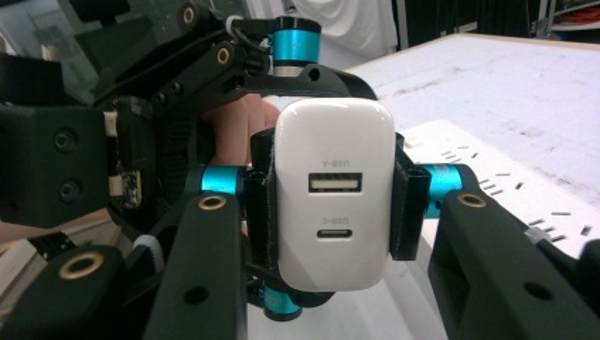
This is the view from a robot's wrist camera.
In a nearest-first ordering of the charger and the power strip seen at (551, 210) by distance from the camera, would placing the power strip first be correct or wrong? Wrong
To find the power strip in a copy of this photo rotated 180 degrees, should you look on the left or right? Left
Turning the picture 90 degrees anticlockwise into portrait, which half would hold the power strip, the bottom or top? Top
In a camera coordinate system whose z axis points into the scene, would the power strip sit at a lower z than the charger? No
